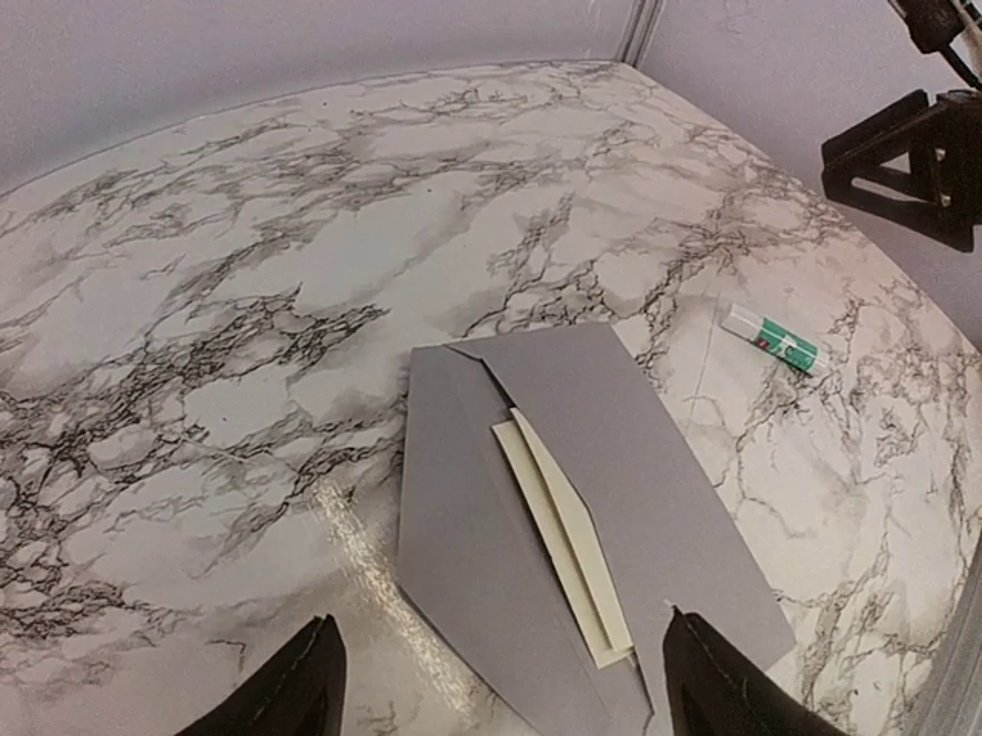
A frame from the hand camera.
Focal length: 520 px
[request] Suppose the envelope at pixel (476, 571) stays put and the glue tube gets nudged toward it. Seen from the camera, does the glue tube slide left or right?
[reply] Left
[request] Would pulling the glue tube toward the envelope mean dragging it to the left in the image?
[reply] Yes
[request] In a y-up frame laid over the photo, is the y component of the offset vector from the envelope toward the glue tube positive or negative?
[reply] Positive
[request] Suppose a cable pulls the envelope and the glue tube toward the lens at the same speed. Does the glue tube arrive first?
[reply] No
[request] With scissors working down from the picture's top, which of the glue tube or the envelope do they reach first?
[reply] The glue tube
